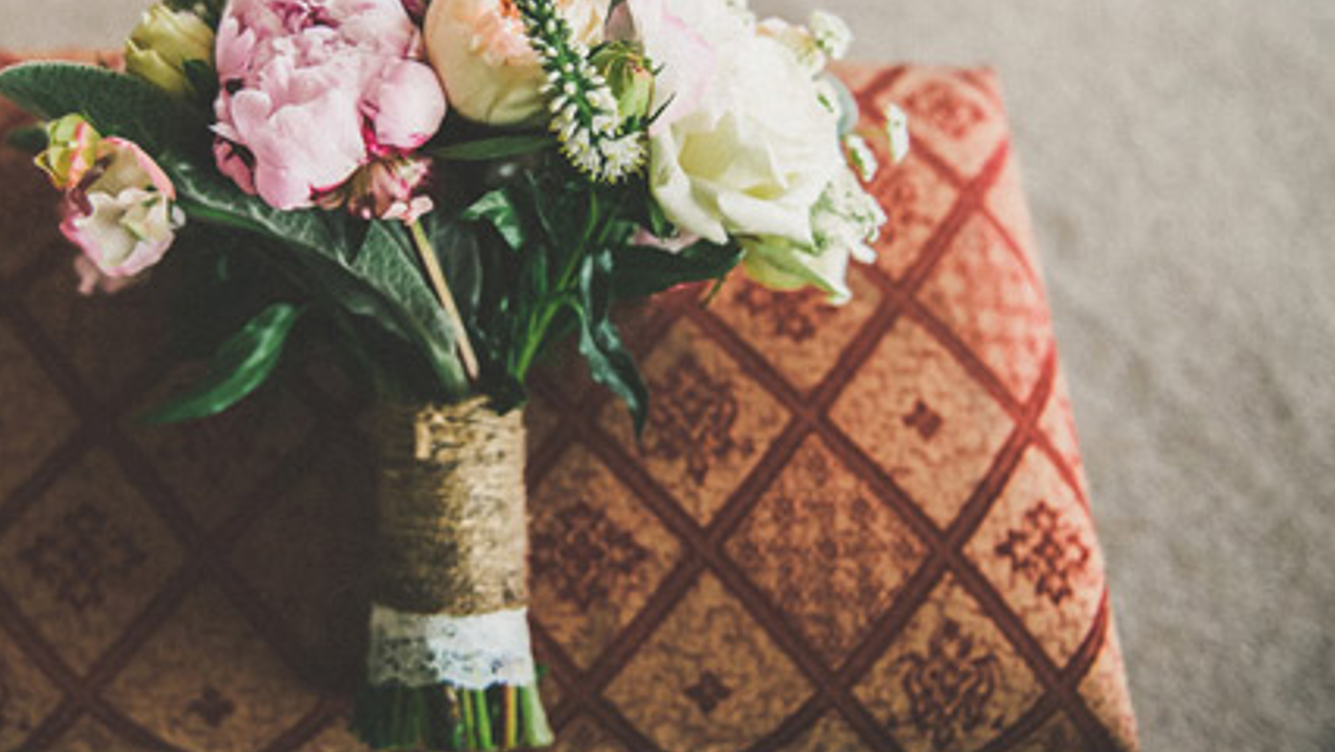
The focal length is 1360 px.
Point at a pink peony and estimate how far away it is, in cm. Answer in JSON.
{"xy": [318, 76], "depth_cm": 34.9}
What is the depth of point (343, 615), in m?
0.549
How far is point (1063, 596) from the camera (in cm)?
55.7
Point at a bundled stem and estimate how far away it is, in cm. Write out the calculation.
Position in the image: (449, 587)
Endpoints: (449, 405), (452, 750)
Apparent size = sqrt((452 - 449)^2 + (750 - 405)^2) = 345 px
Real size ≈ 12.4 cm
Distance from the camera = focal length * real size / apparent size = 1360 * 12.4 / 345 = 48.9 cm
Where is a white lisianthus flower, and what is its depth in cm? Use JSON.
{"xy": [731, 120], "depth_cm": 38.1}
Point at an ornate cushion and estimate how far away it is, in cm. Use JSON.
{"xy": [249, 524], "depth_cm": 55.8}
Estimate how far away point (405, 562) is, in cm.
49.3
